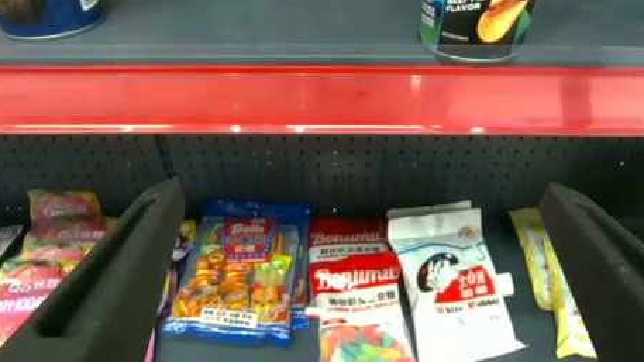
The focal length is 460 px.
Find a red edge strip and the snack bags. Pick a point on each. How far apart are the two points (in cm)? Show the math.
Red edge strip: pixel (302, 97), depth ≈ 27.0 cm
Snack bags: pixel (360, 307), depth ≈ 58.6 cm
Gap across the image ≈ 19.4 cm
Depth gap = 58.6 - 27.0 = 31.6 cm
Total distance = √(gap across the image² + depth gap²) = √(19.4² + 31.6²) = 37.1 cm
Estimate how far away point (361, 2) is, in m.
0.34
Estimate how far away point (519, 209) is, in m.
0.74
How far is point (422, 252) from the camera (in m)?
0.63
